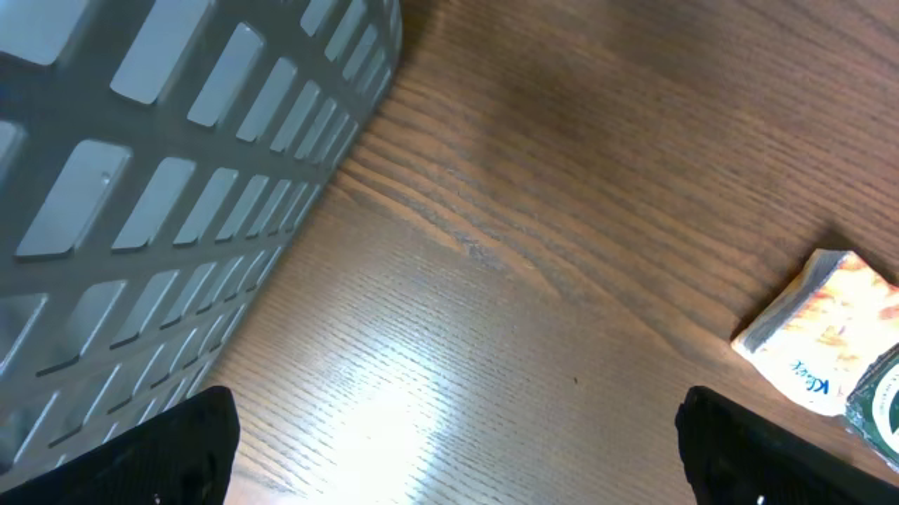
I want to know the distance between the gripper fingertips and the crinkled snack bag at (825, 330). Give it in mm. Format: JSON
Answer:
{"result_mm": 237}
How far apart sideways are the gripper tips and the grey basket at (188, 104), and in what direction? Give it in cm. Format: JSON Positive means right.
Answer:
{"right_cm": -6.6}
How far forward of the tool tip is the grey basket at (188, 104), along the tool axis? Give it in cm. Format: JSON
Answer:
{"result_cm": 4.9}
